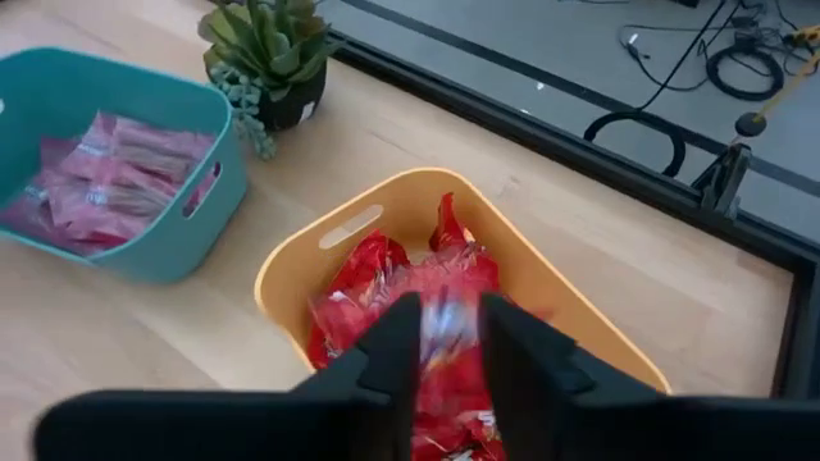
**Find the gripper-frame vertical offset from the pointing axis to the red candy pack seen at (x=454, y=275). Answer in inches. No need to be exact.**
down by 2

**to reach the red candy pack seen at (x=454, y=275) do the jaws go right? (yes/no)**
yes

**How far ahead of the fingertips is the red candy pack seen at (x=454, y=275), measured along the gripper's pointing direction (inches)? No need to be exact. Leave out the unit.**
5

